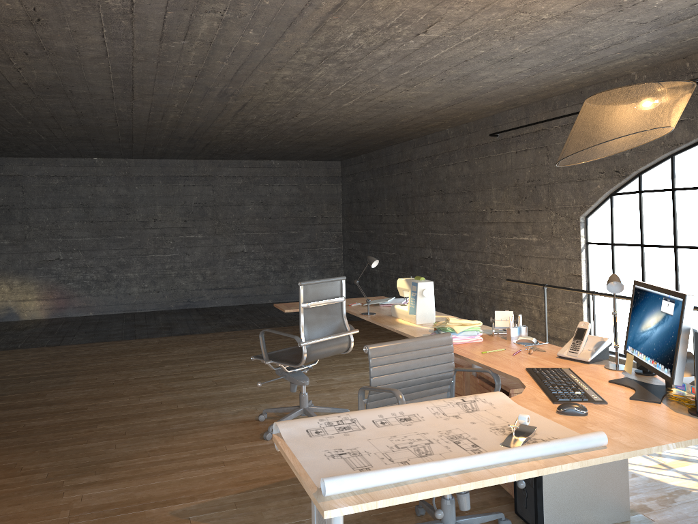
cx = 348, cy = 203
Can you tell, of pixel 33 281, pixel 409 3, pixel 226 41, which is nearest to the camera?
pixel 409 3

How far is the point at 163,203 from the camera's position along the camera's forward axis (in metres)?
10.4

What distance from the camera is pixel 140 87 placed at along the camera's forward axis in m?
4.90

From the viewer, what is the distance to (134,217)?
1021cm

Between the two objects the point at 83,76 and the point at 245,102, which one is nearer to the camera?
the point at 83,76

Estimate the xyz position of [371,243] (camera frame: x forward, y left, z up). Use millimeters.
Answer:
(10073, -371, -665)

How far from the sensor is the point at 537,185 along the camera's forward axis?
5925 mm

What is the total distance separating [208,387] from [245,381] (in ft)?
1.11

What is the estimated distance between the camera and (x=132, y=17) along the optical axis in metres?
3.23

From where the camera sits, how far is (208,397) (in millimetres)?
4845

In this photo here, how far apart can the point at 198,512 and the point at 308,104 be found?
3755 millimetres

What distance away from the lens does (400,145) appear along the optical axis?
8927 millimetres

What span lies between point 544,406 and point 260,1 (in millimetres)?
2271

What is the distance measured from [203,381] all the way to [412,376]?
3.16 metres

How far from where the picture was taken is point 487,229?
6.77m

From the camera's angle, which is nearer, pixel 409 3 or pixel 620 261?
pixel 409 3

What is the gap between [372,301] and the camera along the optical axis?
4.75 meters

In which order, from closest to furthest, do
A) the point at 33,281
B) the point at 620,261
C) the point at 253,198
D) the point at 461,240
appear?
the point at 461,240 < the point at 33,281 < the point at 253,198 < the point at 620,261

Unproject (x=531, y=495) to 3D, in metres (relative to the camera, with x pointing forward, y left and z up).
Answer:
(2.68, -0.81, -1.30)

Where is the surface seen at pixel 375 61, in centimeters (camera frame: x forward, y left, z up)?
(426, -19, 100)

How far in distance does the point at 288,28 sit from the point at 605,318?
26.5 meters

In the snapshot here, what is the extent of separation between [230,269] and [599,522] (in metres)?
8.65

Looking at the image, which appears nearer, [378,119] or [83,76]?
[83,76]
